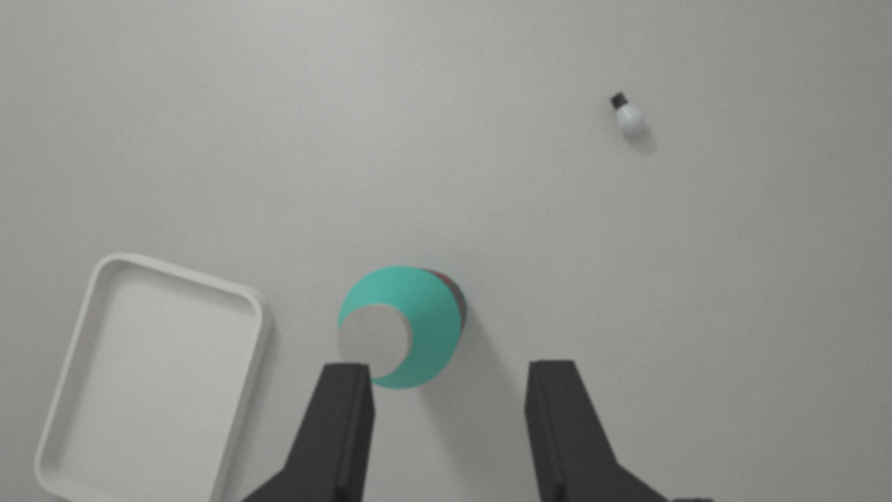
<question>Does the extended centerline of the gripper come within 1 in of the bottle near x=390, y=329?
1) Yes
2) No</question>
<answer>2)</answer>
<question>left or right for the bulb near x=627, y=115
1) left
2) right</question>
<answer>2)</answer>
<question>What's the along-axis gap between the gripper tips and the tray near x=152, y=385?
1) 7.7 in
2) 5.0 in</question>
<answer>1)</answer>
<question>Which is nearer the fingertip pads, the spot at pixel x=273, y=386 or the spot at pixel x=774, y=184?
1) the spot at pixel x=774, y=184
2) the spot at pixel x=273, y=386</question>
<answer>2)</answer>
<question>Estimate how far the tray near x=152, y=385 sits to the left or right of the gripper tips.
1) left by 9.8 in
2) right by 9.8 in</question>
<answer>1)</answer>
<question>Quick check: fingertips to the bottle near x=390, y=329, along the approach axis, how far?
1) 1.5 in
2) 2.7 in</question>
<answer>2)</answer>
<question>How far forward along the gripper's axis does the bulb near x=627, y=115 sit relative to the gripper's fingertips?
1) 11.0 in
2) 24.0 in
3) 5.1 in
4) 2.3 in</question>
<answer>1)</answer>
